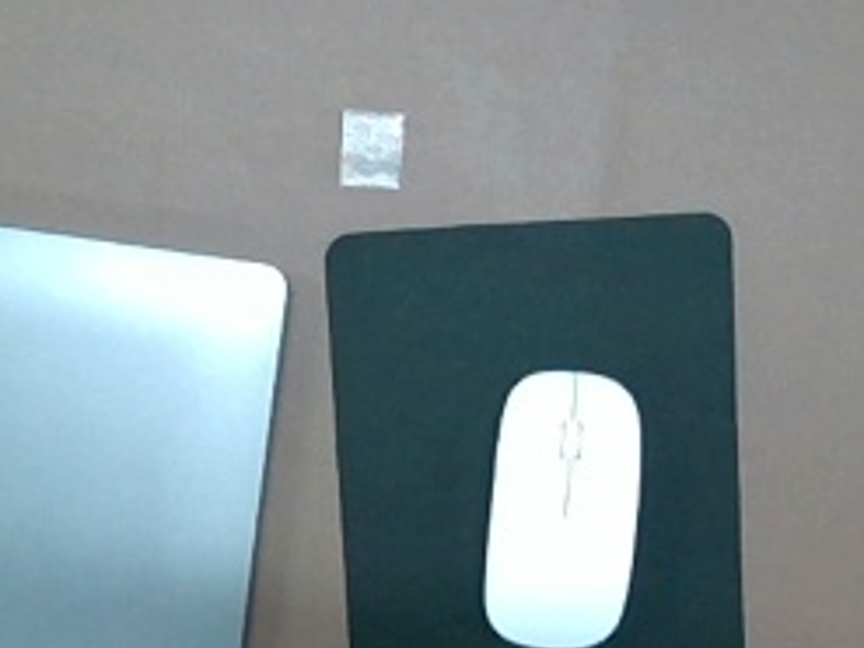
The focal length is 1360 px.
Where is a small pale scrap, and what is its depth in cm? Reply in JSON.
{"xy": [369, 131], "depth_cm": 53.9}
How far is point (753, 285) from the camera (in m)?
0.547
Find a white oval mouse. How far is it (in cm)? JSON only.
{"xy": [571, 436], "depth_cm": 55.1}
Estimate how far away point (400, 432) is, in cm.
55.2
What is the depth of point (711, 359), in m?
0.549
